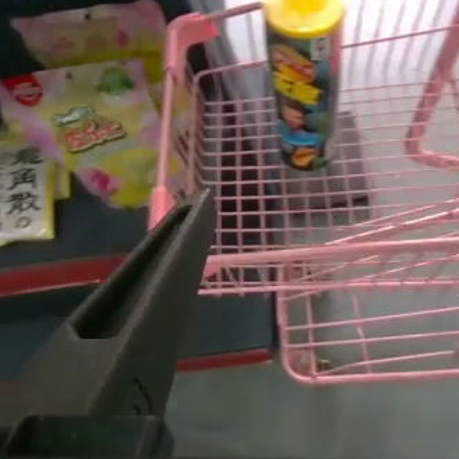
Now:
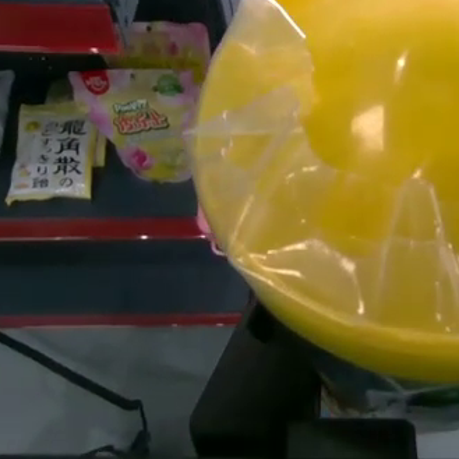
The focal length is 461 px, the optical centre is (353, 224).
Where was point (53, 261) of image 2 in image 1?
[51, 314]
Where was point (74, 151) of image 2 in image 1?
[30, 184]
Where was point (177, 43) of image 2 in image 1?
[127, 31]
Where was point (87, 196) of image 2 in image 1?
[49, 235]
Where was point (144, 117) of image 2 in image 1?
[93, 128]
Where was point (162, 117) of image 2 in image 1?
[115, 124]
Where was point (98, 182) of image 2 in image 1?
[61, 217]
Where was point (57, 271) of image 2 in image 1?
[56, 324]
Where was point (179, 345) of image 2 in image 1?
[200, 392]
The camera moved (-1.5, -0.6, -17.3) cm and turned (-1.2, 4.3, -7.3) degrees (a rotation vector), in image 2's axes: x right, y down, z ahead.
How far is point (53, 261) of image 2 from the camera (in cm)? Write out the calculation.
In image 1: (51, 314)
Lens distortion: small
With the camera's turn undone = (51, 314) rotated by (1.2, -4.3, 7.3) degrees = (-9, 265)
Parallax in x = -9 - 53 = -62 px
Pixels from centre = -9 - 353 = -362 px
Depth = (focal length * move right - pixels from centre * move ahead) / parallax = (461 * (-1.5) - (-362) * (-17.3)) / (-62) = (-691.5 - 6262.6) / (-62) = -6954.1 / (-62) = 112.2 cm
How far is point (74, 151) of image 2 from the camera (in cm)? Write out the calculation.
In image 1: (30, 184)
Lens distortion: small
With the camera's turn undone = (30, 184) rotated by (1.2, -4.3, 7.3) degrees = (-17, 126)
Parallax in x = -17 - 74 = -91 px
Pixels from centre = -17 - 353 = -370 px
Depth = (focal length * move right - pixels from centre * move ahead) / parallax = (461 * (-1.5) - (-370) * (-17.3)) / (-91) = (-691.5 - 6401) / (-91) = -7092.5 / (-91) = 77.9 cm
